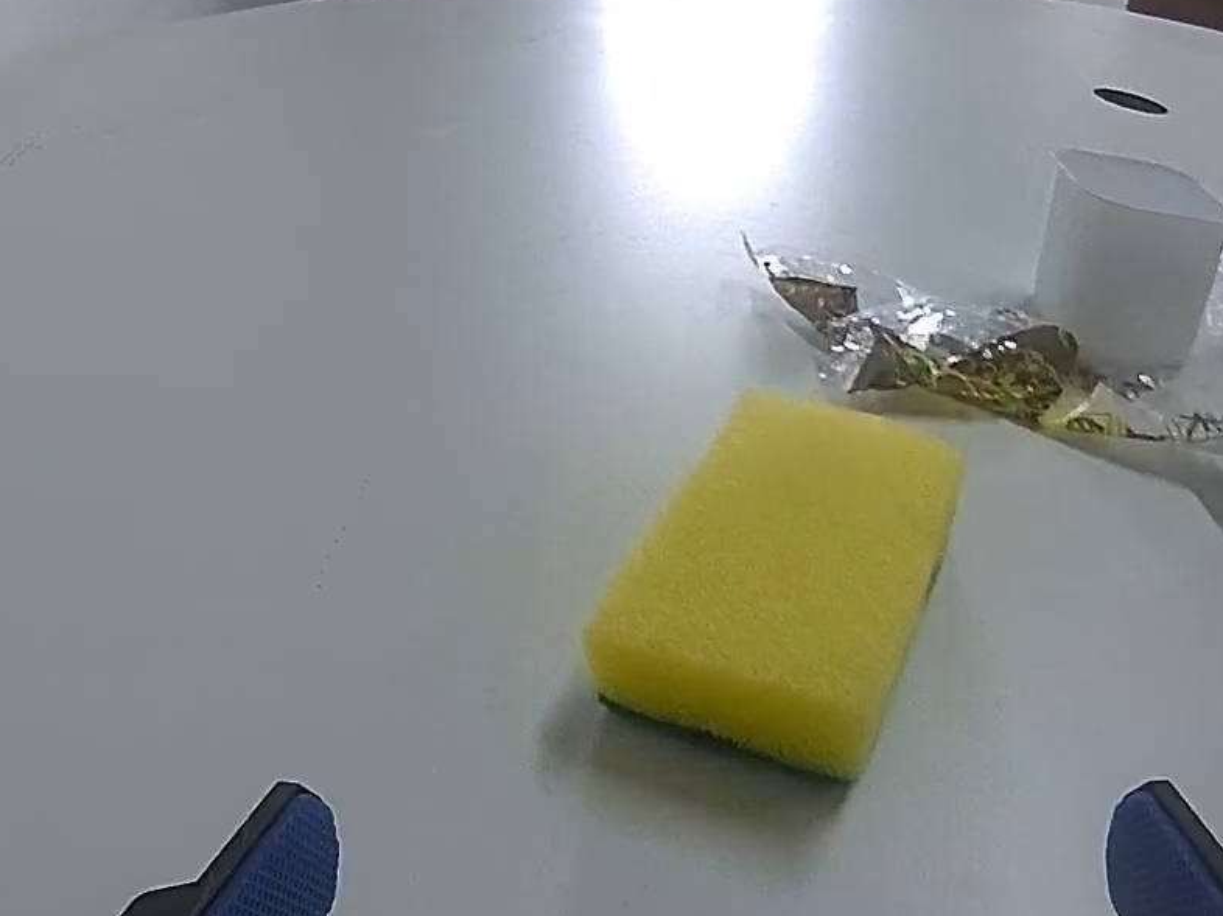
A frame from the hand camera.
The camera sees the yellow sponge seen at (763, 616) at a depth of 17.6 centimetres.
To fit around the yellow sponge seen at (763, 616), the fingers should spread 5.5 centimetres.
